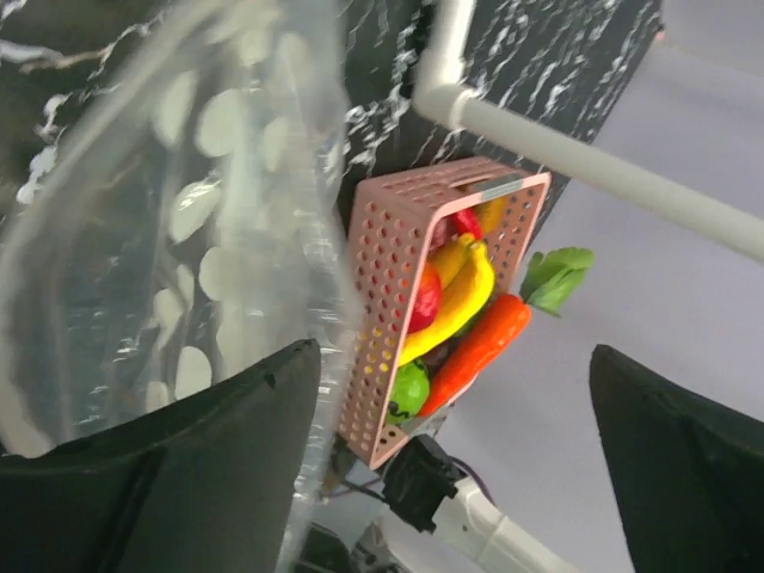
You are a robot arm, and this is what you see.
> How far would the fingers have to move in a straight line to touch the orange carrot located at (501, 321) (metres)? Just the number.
0.425
